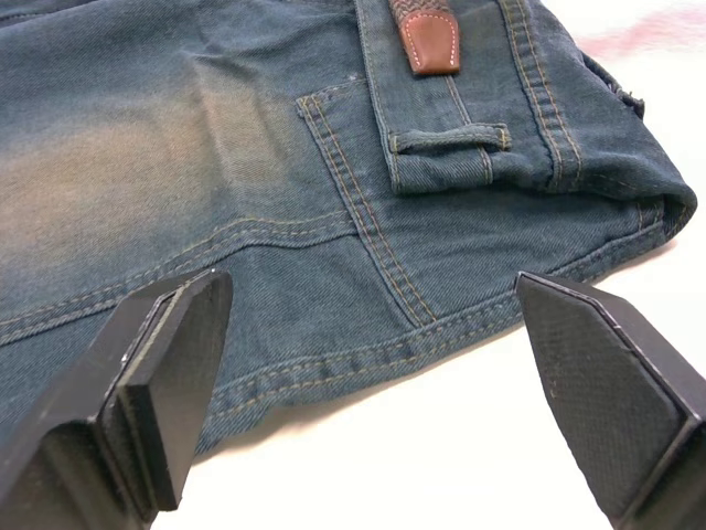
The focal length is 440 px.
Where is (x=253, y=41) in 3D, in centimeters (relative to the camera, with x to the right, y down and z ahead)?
(-5.2, -11.6, 22.4)

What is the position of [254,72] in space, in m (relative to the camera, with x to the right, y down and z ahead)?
(-0.049, -0.096, 0.215)

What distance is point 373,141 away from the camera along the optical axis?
18.9cm

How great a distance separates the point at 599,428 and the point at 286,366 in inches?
3.59

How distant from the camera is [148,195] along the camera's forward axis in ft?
0.617

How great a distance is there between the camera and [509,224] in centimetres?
17.0

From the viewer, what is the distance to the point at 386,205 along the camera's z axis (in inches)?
6.88

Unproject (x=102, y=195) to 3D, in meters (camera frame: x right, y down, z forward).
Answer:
(-0.110, -0.030, 0.190)

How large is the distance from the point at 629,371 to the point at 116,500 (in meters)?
0.082

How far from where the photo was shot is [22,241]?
18.2 cm

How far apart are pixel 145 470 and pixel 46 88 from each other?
0.764 feet

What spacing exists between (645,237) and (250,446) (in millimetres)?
163

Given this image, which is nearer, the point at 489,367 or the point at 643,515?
the point at 643,515

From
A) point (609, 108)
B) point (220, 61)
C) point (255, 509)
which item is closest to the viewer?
point (255, 509)

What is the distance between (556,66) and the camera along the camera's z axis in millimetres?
187

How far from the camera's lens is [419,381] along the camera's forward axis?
0.149m

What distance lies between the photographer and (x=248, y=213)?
176 millimetres

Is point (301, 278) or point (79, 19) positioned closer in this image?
point (301, 278)

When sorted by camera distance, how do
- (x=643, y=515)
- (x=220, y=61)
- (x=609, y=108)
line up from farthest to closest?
(x=220, y=61), (x=609, y=108), (x=643, y=515)

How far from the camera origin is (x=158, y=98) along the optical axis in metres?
0.215

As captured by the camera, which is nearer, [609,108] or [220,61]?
[609,108]

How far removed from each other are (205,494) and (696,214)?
8.40 inches

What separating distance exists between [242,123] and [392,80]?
0.236 feet
